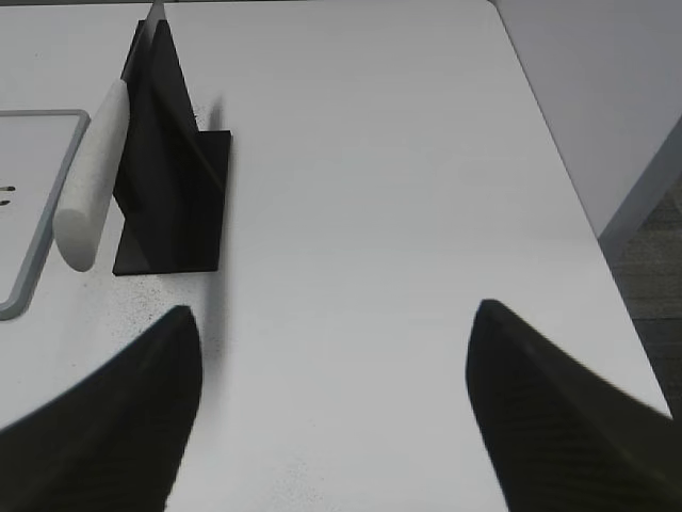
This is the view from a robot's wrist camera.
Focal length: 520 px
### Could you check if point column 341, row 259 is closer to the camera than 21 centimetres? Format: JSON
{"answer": false}

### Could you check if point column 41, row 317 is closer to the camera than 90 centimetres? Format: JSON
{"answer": true}

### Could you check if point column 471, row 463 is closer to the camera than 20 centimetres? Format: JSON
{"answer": false}

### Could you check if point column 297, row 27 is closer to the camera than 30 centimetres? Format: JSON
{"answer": false}

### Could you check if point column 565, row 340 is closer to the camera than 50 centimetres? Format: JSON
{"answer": true}

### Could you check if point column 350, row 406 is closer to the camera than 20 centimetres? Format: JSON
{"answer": false}

